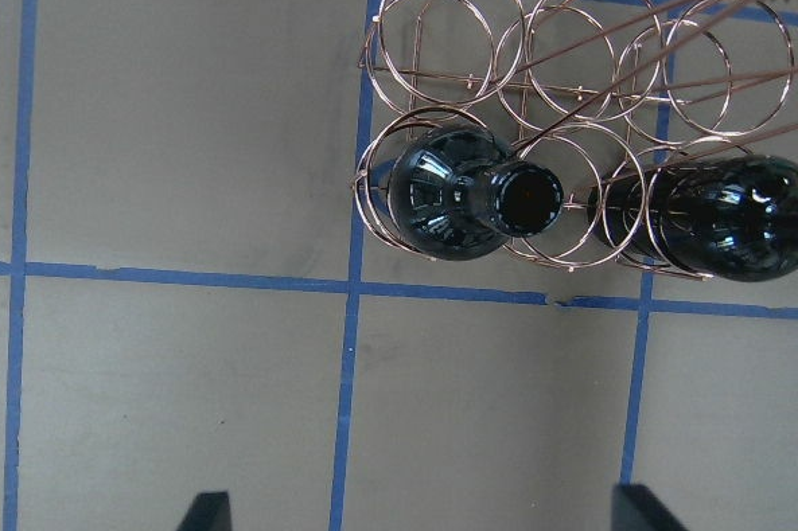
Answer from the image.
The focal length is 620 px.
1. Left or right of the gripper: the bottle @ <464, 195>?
The lateral correction needed for the bottle @ <464, 195> is to the right.
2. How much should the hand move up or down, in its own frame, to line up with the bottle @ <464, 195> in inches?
Relative to where the jaws point in the wrist view, the bottle @ <464, 195> is 3.2 in up.
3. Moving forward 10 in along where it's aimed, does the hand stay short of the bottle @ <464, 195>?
No.
